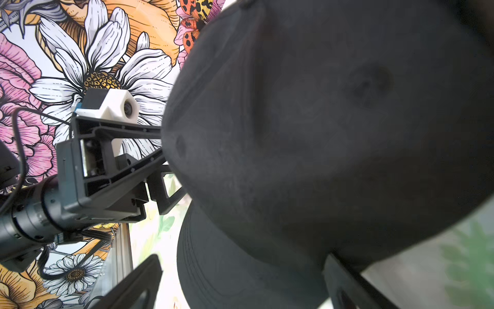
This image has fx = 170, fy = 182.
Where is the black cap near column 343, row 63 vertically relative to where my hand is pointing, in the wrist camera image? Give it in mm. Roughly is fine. up by 90
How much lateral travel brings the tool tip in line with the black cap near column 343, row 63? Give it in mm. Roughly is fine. right by 43
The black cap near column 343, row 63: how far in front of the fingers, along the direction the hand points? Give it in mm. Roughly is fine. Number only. 23
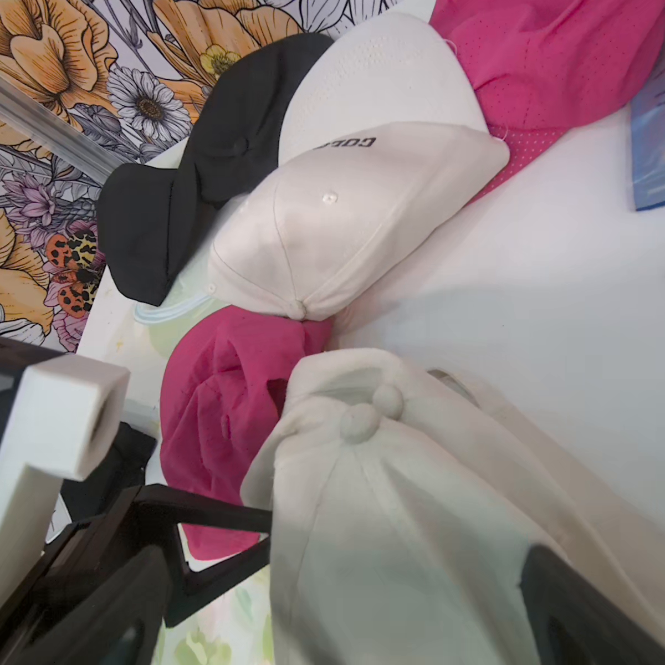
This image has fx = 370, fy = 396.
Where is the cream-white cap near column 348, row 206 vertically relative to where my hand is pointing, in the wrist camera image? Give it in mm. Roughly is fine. up by 59
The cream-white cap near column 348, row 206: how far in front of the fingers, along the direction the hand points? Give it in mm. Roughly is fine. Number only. 168
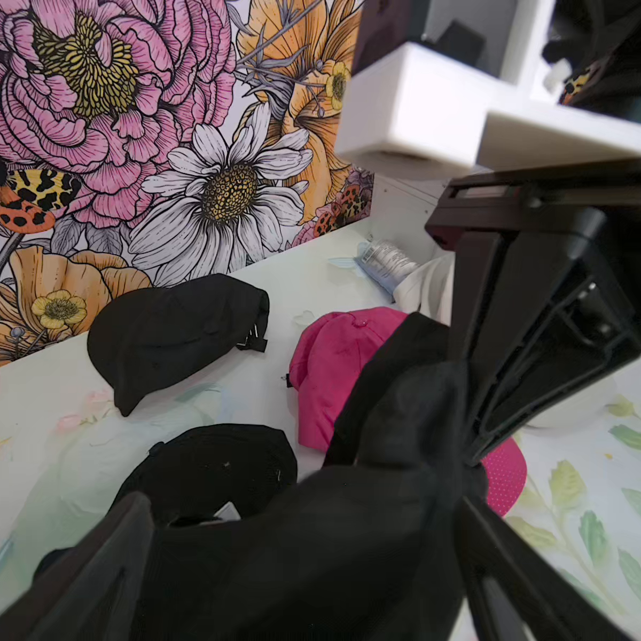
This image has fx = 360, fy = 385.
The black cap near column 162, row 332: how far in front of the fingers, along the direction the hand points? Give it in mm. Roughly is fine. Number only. 295
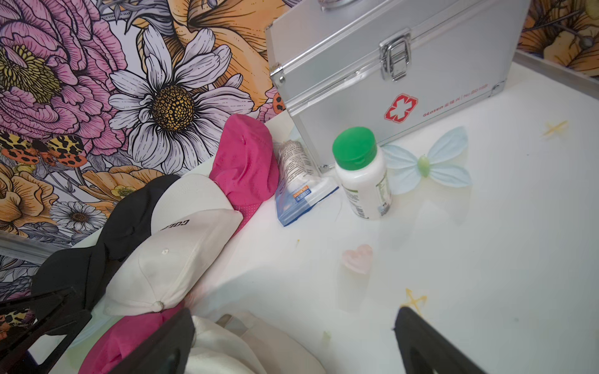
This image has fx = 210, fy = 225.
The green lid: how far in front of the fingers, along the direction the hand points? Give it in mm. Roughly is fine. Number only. 132
